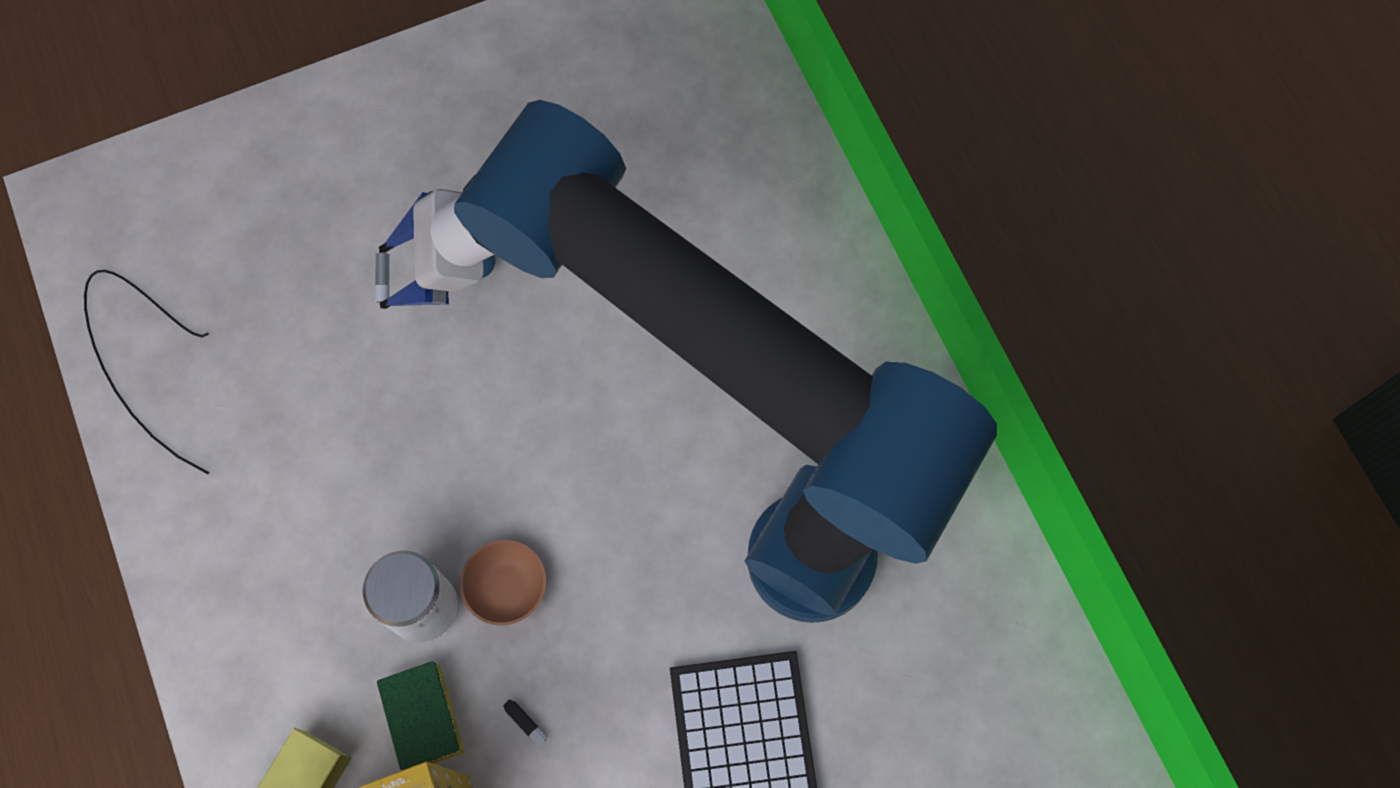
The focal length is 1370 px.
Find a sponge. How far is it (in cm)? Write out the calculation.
Position in the image: (420, 716)
Endpoints: (388, 725), (451, 707)
Apparent size = sqrt((451 - 388)^2 + (725 - 707)^2) = 66 px
Actual size: about 6.4 cm
Depth = focal length * actual size / apparent size = 1370 * 6.4 / 66 = 132.8 cm
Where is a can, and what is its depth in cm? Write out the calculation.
Position in the image: (410, 596)
Endpoints: (383, 623), (437, 570)
Apparent size = sqrt((437 - 383)^2 + (623 - 570)^2) = 76 px
Actual size: about 7.1 cm
Depth = focal length * actual size / apparent size = 1370 * 7.1 / 76 = 128.0 cm
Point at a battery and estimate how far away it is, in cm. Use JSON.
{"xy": [382, 276], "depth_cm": 138.8}
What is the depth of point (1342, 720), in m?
2.049
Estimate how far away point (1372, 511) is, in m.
2.151
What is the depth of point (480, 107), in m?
1.606
